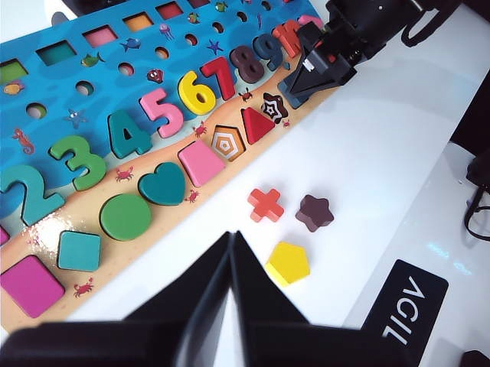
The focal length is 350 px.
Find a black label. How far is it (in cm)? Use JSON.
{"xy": [406, 309], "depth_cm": 35.0}
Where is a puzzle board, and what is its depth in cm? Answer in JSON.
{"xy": [101, 83], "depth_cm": 31.2}
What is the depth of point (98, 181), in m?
0.290
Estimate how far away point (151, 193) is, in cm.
29.9
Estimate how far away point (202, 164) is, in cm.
32.6
